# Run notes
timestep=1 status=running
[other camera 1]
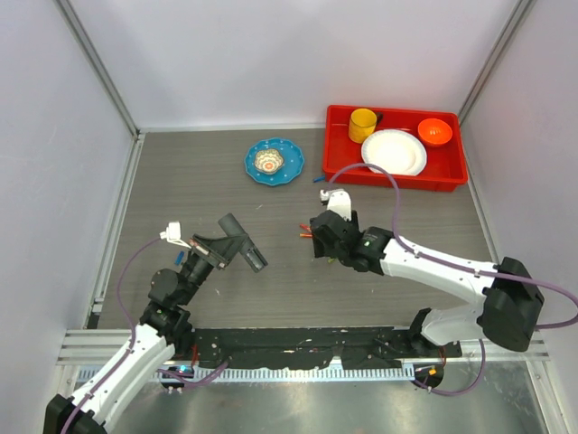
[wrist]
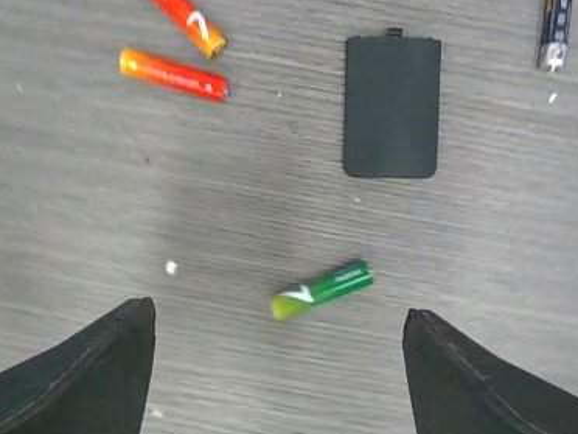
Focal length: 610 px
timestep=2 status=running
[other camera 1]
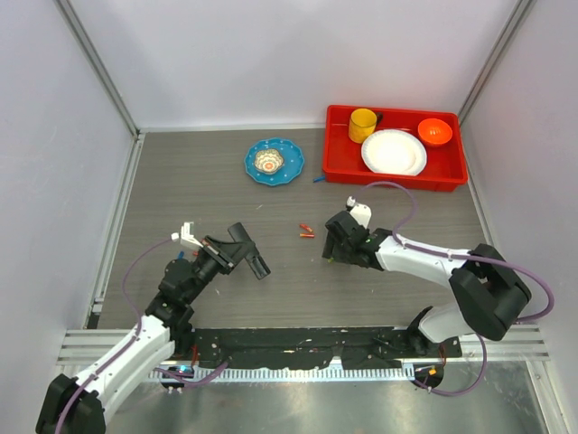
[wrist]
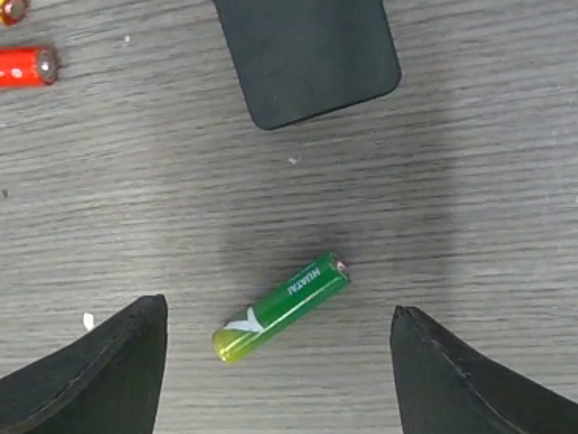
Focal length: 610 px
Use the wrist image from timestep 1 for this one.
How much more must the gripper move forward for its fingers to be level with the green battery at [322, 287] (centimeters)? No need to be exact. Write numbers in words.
six centimetres
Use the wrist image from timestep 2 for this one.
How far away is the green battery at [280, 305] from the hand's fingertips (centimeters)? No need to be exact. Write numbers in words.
one centimetre
